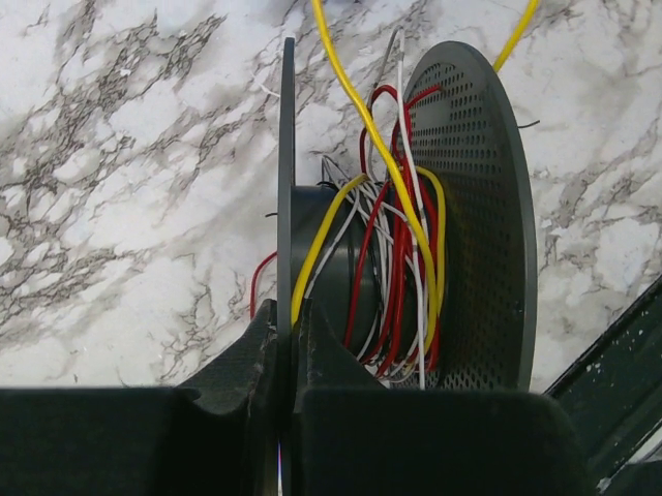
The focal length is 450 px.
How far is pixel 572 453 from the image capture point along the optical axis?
0.032 metres

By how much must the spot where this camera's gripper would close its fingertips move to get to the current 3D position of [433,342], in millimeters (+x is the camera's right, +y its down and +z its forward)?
(49, 13, 12)

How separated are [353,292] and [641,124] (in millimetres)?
308

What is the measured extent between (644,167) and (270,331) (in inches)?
13.79

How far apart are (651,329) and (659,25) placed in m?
0.234

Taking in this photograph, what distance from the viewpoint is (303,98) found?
0.349 metres

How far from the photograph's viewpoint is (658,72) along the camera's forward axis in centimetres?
35.0

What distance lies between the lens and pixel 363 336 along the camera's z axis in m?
0.170

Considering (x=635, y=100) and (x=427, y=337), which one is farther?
(x=635, y=100)

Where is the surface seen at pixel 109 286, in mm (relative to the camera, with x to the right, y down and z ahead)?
(-169, 29, 333)

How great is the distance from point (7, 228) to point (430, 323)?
34.3cm

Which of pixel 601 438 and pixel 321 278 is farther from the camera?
pixel 601 438

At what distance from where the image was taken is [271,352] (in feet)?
0.317

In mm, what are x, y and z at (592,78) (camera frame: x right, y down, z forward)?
(201, -131, 350)

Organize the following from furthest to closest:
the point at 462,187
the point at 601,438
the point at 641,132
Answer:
the point at 641,132 → the point at 601,438 → the point at 462,187

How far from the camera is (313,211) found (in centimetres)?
17.0

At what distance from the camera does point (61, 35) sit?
357 mm

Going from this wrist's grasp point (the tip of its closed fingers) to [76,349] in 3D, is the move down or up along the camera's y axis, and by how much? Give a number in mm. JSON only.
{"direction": "down", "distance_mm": 56}

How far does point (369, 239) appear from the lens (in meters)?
0.173

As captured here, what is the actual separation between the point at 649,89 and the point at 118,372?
0.455 m

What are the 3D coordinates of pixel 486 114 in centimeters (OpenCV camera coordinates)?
(4.9, -4.3, 14.5)

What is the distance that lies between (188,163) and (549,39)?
297mm

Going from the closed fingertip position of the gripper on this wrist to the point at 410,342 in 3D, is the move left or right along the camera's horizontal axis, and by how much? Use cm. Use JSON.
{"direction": "right", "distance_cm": 4.1}

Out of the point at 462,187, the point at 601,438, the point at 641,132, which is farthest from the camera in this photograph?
the point at 641,132

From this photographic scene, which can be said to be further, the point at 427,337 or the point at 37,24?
the point at 37,24

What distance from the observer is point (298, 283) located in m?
0.132

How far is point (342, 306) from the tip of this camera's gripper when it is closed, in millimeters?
28
